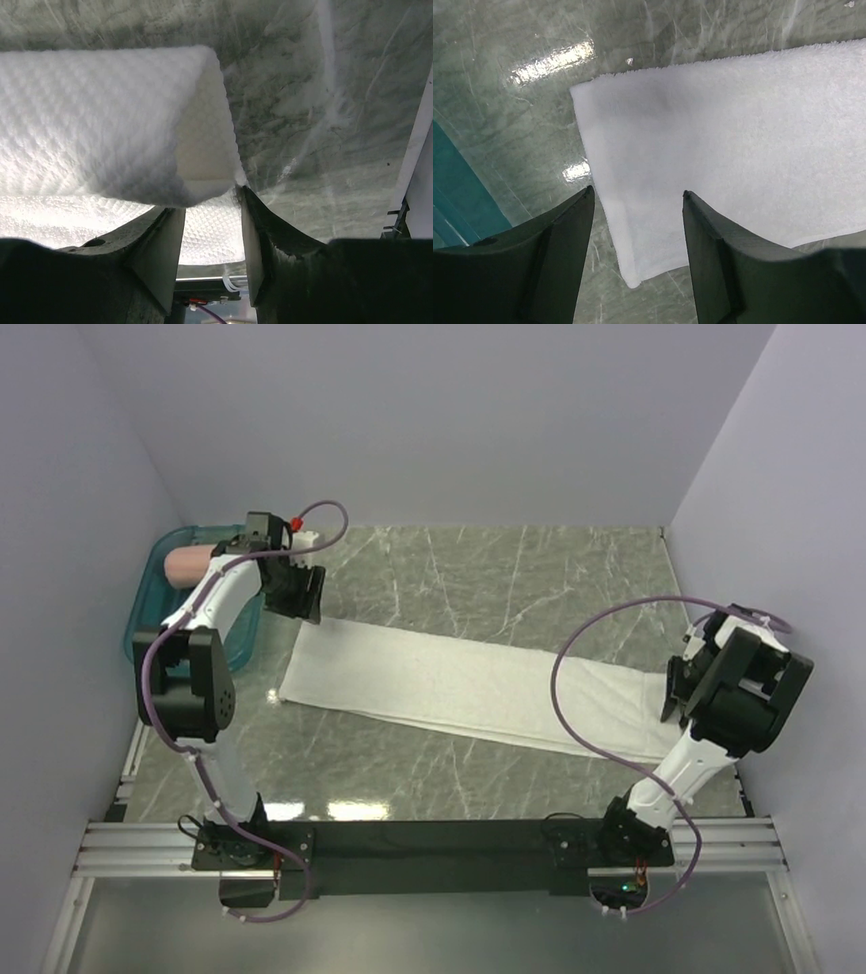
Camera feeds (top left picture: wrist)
lateral correction for the towel at (135, 121): left
